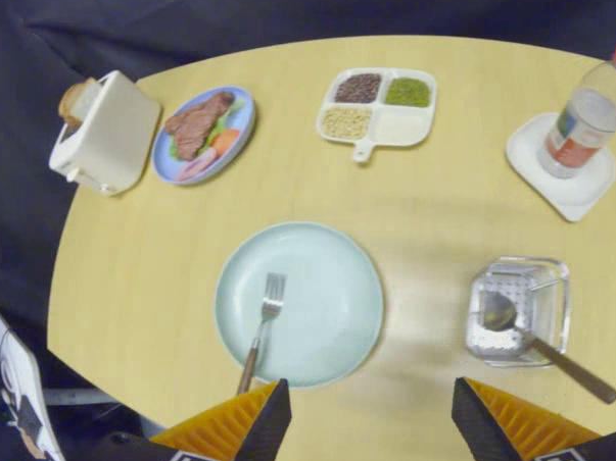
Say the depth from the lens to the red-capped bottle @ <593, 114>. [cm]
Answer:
19.2
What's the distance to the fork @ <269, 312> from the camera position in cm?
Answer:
37.1
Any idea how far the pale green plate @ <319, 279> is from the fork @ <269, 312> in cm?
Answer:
7.4
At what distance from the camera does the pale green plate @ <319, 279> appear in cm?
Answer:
36.6
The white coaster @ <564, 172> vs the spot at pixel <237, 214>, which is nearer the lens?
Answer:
white coaster @ <564, 172>
